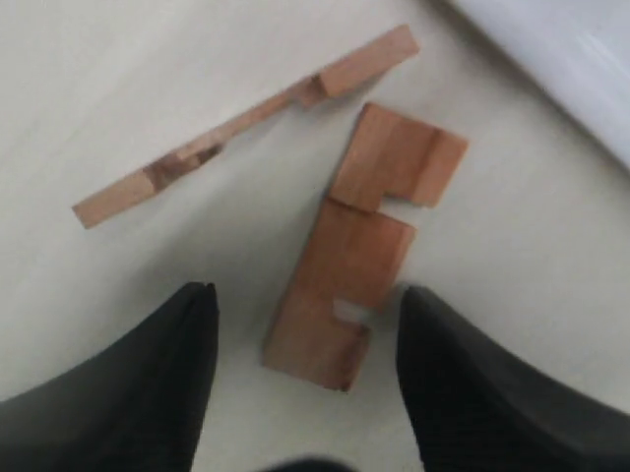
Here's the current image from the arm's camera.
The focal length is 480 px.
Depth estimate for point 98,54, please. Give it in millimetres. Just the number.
113
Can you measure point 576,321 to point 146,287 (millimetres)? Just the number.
112
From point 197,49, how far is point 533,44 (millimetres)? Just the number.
74
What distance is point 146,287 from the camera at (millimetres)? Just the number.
129
